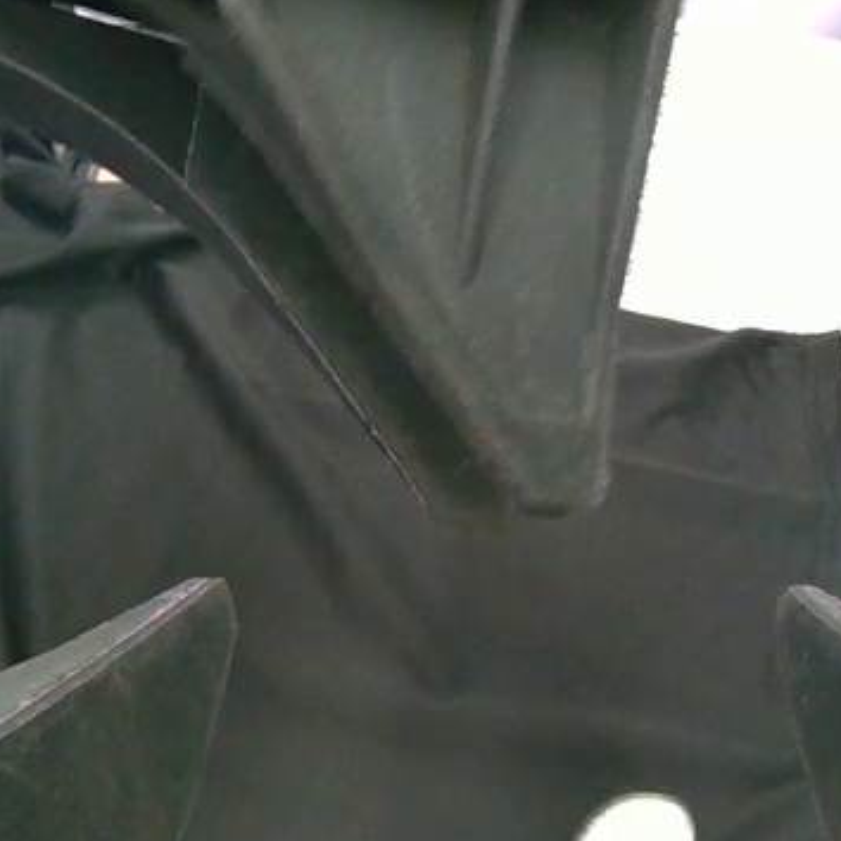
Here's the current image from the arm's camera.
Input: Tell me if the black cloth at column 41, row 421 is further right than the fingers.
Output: Nope.
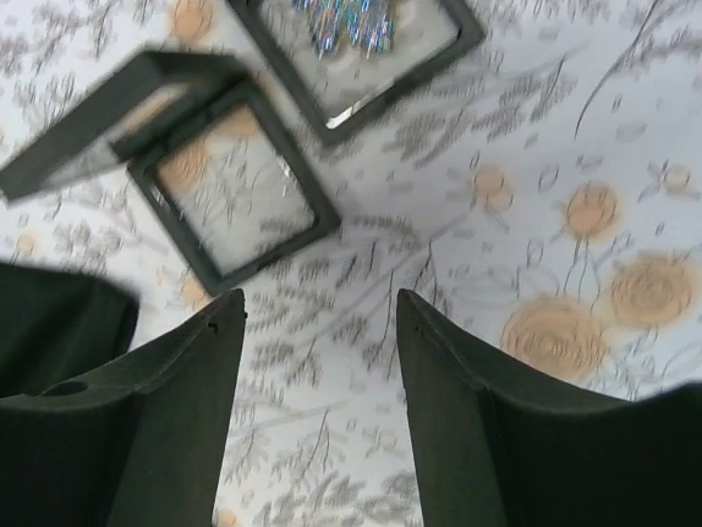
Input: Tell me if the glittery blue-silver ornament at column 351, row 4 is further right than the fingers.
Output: Yep.
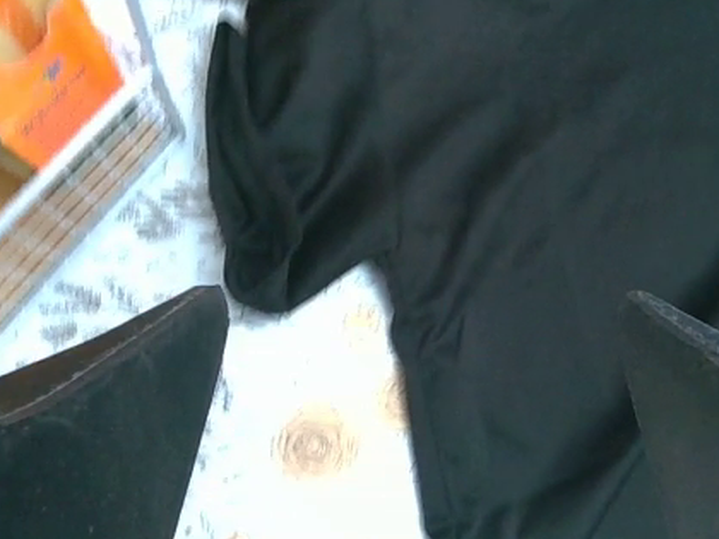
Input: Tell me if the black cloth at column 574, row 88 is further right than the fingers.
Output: Yep.
